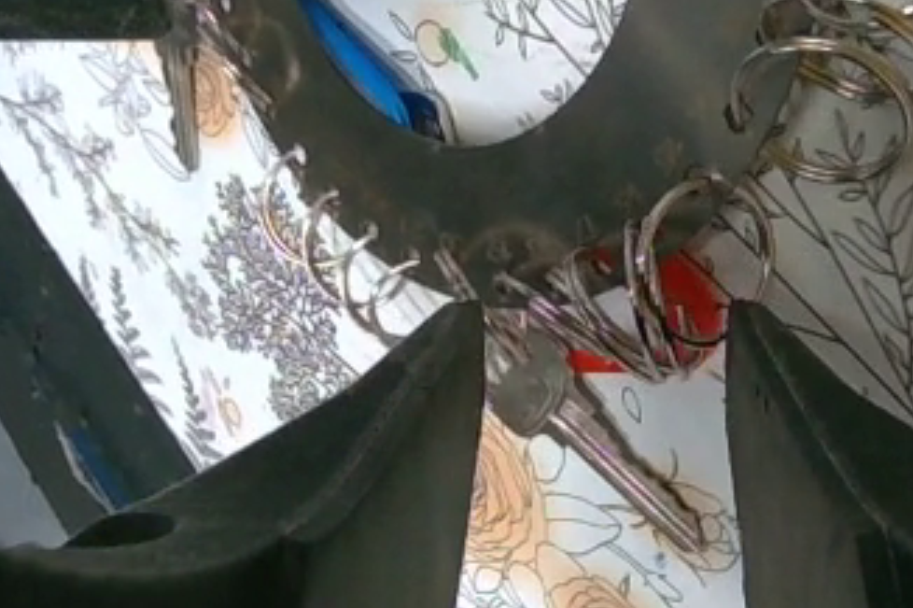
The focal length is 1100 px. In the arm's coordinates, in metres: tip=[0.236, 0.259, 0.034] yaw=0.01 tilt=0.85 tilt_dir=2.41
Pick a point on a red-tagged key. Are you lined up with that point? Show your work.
Red-tagged key: pixel (695, 304)
Where the gripper would land if it went straight down: (681, 281)
Gap right in the picture ≈ 0.001 m
Gap up in the picture ≈ -0.004 m
Picture right, in the arm's axes = (cos(yaw), sin(yaw)) = (cos(0.01), sin(0.01)) = (1.000, 0.010)
Picture up, in the arm's axes = (-sin(yaw), cos(yaw)) = (-0.010, 1.000)
Move = gap right · picture right + gap up · picture up = 0.001 · (1.000, 0.010) + (-0.004) · (-0.010, 1.000) = (0.001, -0.004) m
Target = tip + move = (0.236, 0.259) + (0.001, -0.004) = (0.237, 0.255) m
Length of the move = √(0.001² + (-0.004)²) = 0.004 m
Lined up (within 0.02 m)? 0.004 < 0.02, so yes
